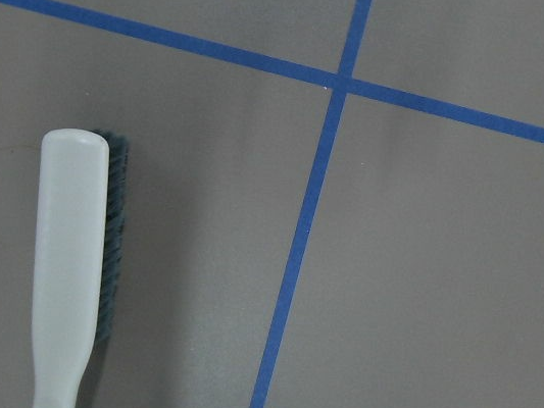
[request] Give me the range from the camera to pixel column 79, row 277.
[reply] 279 millimetres
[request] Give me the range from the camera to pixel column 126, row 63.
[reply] 315 millimetres
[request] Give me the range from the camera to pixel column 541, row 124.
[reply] 327 millimetres
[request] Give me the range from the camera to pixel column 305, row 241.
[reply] 329 millimetres
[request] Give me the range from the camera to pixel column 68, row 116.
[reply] 317 millimetres
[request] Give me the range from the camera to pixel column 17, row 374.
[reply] 332 millimetres
